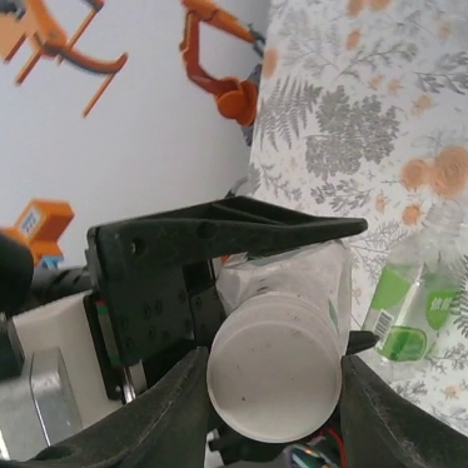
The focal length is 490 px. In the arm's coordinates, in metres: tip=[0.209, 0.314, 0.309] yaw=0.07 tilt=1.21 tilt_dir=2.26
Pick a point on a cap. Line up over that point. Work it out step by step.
Cap: at (274, 377)
Where the gripper would land: (277, 361)
Error right in the image ~ 0.005 m
Error up in the image ~ -0.004 m
Image right, in the arm's axes = (cos(yaw), sin(yaw)) = (cos(0.07), sin(0.07)) = (0.998, 0.070)
Image up, in the arm's axes = (-sin(yaw), cos(yaw)) = (-0.070, 0.998)
Move = error right * image right + error up * image up = 0.005 * (0.998, 0.070) + (-0.004) * (-0.070, 0.998) = (0.005, -0.004) m
Target = tip + move = (0.209, 0.314) + (0.005, -0.004) = (0.214, 0.310) m
Length of the move = sqrt(0.005**2 + (-0.004)**2) = 0.006 m
Already lined up (within 0.02 m)? 0.006 < 0.02, so yes
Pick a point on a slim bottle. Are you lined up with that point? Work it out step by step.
Slim bottle: at (412, 307)
Where the gripper would land: (277, 361)
Error right in the image ~ -0.165 m (as if seen from straight overhead; perspective puts the point's pixel right of the landing spot)
Error up in the image ~ 0.013 m
Image right, in the arm's axes = (cos(yaw), sin(yaw)) = (cos(0.07), sin(0.07)) = (0.998, 0.070)
Image up, in the arm's axes = (-sin(yaw), cos(yaw)) = (-0.070, 0.998)
Move = error right * image right + error up * image up = -0.165 * (0.998, 0.070) + 0.013 * (-0.070, 0.998) = (-0.166, 0.001) m
Target = tip + move = (0.209, 0.314) + (-0.166, 0.001) = (0.043, 0.315) m
Length of the move = sqrt((-0.166)**2 + 0.001**2) = 0.166 m
Lined up (within 0.02 m)? 0.166 >= 0.02, so no
